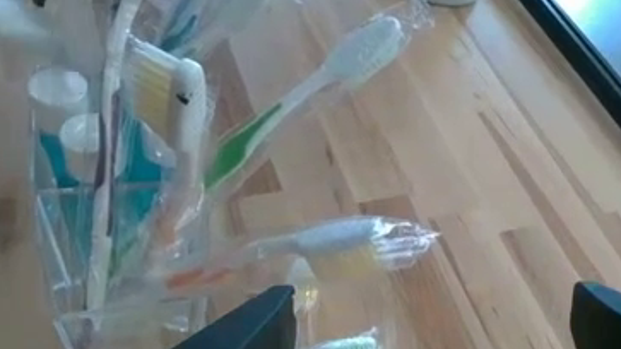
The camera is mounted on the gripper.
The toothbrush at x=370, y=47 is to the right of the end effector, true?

no

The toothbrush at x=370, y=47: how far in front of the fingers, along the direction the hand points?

12.1 cm

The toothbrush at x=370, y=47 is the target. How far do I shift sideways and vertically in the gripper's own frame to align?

1.9 cm to the left, 3.9 cm up

